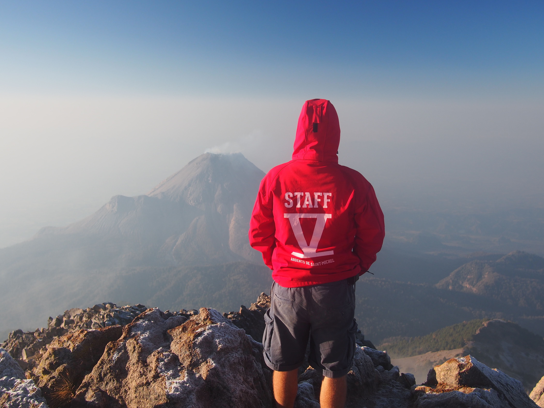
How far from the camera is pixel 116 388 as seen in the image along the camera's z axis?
13.1ft

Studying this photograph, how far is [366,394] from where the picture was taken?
668cm

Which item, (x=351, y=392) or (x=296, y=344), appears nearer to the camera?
(x=296, y=344)

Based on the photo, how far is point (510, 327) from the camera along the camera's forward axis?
75193 millimetres

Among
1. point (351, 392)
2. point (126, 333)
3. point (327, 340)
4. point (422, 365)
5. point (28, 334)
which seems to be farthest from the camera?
point (422, 365)

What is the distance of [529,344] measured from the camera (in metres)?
71.9

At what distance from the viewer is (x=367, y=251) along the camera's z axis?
4.09 metres

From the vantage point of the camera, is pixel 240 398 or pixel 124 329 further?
pixel 124 329

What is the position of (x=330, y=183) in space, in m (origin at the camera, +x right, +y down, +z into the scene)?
(0.80, -0.27, 3.84)

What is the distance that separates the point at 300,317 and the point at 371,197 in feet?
6.22

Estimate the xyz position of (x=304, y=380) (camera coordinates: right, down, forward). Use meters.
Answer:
(0.71, 3.81, 6.16)

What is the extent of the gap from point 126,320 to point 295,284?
998cm

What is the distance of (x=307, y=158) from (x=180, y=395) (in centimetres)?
351

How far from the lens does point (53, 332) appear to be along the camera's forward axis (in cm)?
1143

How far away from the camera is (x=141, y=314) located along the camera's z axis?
521 centimetres

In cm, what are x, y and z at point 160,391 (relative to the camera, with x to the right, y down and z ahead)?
(-143, 241, 368)

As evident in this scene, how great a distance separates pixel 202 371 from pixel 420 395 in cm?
511

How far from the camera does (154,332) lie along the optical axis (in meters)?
4.83

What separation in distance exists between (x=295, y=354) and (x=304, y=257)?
140 centimetres

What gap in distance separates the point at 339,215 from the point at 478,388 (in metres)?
5.54

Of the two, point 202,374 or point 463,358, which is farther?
point 463,358

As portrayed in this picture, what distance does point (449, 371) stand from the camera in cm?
672

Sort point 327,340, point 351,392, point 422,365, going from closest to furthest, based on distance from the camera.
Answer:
point 327,340
point 351,392
point 422,365
